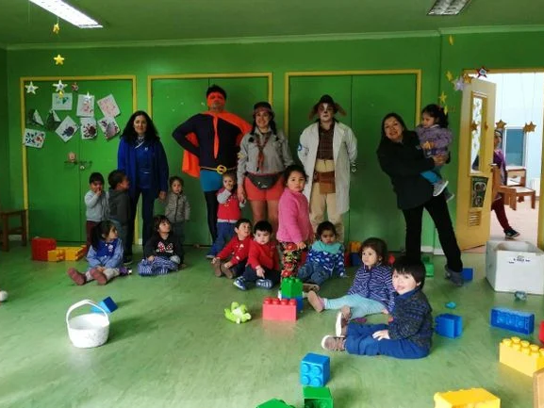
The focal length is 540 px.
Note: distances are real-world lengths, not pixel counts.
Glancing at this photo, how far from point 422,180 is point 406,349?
75.3 inches

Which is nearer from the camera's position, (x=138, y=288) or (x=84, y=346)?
(x=84, y=346)

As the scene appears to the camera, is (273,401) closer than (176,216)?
Yes

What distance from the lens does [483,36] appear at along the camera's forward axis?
229 inches

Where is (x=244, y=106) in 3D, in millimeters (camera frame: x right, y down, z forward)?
(-321, -1150, 6280)

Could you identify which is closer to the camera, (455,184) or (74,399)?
(74,399)

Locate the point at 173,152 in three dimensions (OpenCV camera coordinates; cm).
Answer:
(-119, -63, 647)

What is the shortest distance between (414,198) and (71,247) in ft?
12.2

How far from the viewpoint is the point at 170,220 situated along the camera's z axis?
5.80m

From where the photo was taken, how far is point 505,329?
3.53 metres

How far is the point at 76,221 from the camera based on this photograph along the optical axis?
6.67 metres

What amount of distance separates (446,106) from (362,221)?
157 cm

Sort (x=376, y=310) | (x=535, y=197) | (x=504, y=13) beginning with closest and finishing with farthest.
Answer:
1. (x=376, y=310)
2. (x=504, y=13)
3. (x=535, y=197)

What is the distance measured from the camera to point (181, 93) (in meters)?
6.36

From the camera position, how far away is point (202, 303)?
159 inches

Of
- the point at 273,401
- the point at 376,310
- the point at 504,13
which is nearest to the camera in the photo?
the point at 273,401

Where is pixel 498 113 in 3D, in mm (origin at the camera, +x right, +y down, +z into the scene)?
(5178, -2072, 12391)

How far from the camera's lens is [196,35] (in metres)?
6.05

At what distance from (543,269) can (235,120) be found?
3.21 m

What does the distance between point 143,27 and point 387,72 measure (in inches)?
107

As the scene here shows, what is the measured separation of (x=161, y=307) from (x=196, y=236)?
2.60 m

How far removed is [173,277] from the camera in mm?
4884

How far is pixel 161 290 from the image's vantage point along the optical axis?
14.5ft
